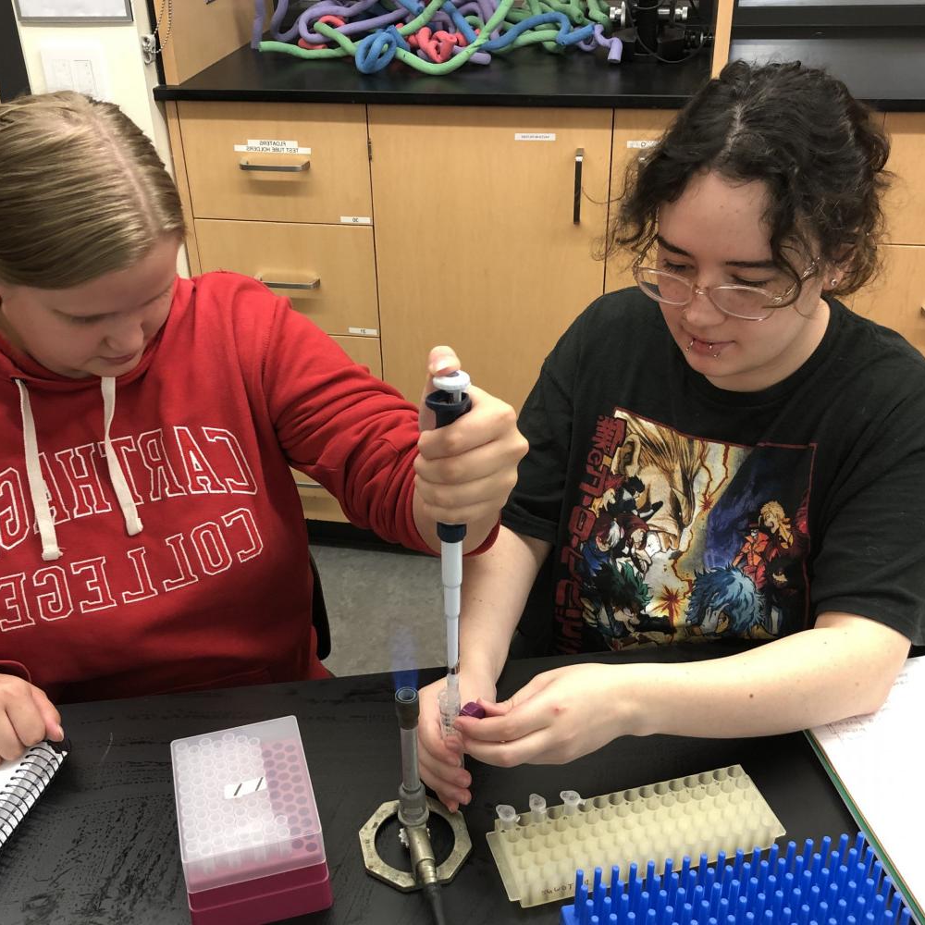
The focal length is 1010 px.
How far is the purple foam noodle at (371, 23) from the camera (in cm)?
222.3
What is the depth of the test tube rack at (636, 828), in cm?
78.9
